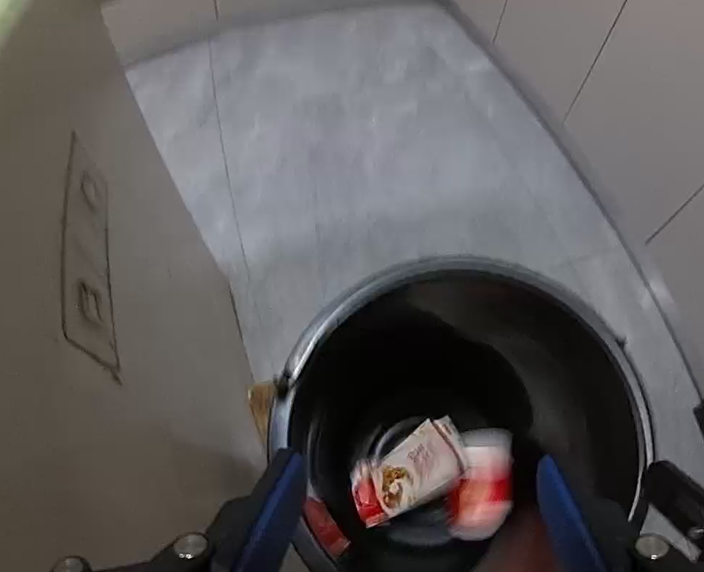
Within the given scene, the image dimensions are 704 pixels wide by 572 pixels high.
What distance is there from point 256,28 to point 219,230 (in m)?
0.996

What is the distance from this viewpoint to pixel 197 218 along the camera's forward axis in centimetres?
113.8

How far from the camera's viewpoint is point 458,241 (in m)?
1.095

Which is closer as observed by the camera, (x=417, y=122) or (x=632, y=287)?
(x=632, y=287)

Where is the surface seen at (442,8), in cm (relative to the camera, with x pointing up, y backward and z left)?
(118.4, -158.8, -32.7)

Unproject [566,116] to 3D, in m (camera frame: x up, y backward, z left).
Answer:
(0.525, -1.142, -0.608)

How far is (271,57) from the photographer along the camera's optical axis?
1.447 m

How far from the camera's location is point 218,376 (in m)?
0.646

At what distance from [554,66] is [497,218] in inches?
20.54

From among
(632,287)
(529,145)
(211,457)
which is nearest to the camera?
(211,457)

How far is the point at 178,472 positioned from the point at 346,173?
0.970m

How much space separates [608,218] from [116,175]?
3.969ft

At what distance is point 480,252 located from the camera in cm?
108.1

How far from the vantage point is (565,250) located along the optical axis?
1.088 metres

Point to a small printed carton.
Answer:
(407,471)

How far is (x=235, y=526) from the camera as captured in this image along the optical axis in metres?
0.087

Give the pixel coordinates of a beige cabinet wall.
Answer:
(29, 287)

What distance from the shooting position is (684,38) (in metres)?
0.632

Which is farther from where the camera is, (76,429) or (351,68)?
(351,68)
